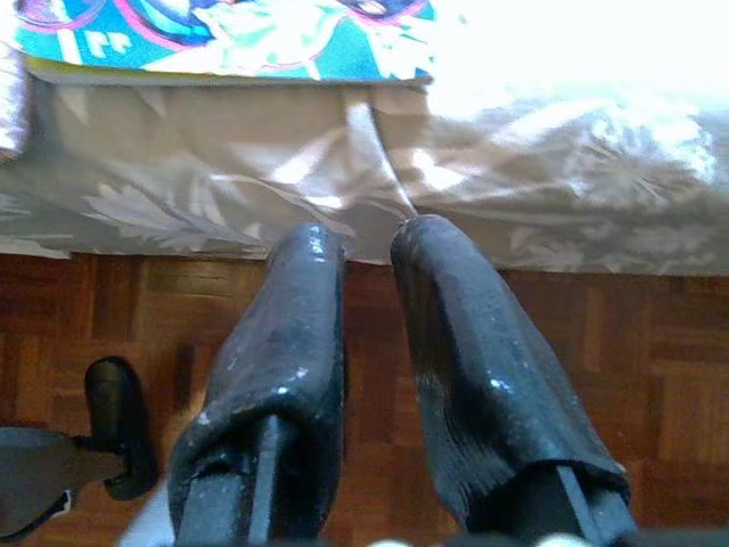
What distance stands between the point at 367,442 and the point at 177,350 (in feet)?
1.069

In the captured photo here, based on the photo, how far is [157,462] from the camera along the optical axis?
0.690m

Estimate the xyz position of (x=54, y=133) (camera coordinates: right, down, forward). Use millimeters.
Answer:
(-184, -82, 274)

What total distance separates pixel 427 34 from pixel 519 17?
5.4cm

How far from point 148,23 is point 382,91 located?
0.131 metres

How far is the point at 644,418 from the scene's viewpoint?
28.99 inches

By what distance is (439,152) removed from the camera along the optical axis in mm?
285

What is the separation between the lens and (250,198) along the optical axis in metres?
0.315

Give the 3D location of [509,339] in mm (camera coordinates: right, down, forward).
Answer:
(20, 9, 61)

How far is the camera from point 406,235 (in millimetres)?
90

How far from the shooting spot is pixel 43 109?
10.17 inches

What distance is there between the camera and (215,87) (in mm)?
260

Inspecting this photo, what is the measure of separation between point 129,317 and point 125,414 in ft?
0.469

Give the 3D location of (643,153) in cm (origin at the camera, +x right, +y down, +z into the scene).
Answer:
(17.9, -7.3, 28.2)

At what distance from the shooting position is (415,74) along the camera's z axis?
0.828 feet

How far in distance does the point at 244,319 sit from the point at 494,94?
252mm

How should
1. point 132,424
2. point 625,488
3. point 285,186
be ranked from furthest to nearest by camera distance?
point 132,424, point 285,186, point 625,488

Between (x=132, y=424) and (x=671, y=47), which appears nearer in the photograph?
(x=671, y=47)

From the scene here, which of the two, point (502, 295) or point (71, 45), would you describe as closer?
point (502, 295)

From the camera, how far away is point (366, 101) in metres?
0.266

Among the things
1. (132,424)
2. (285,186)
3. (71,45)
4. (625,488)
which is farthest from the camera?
(132,424)

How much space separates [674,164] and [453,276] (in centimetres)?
29.1
